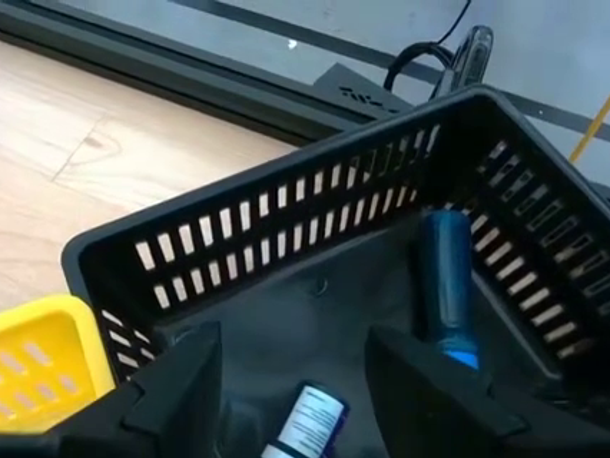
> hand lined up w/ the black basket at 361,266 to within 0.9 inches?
no
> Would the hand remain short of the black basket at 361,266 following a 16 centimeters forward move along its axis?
no
